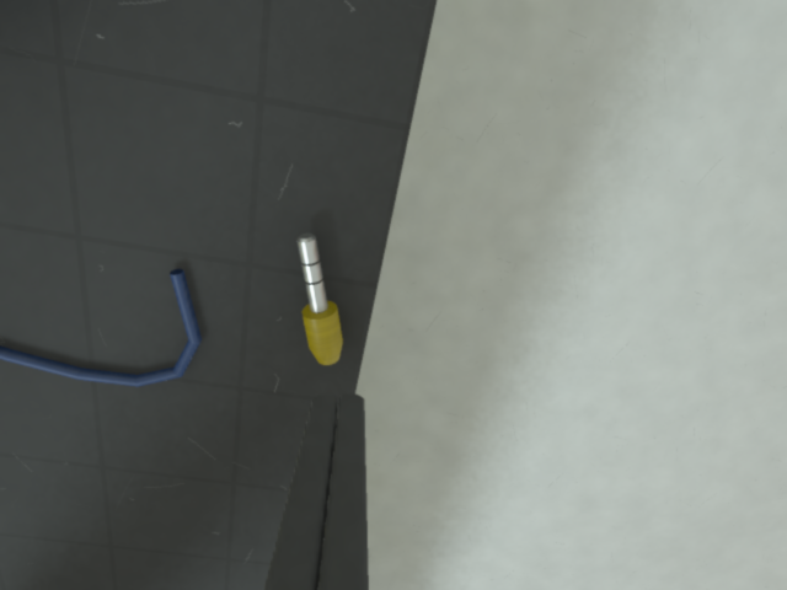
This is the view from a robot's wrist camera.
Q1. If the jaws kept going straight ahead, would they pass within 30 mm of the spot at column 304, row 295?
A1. yes

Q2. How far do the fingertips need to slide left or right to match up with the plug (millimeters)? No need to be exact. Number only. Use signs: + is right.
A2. -11

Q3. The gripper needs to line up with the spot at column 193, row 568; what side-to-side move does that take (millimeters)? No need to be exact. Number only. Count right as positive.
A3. -89

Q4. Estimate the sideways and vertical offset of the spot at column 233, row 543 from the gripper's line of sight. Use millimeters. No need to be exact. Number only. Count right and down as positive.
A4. -66, 157

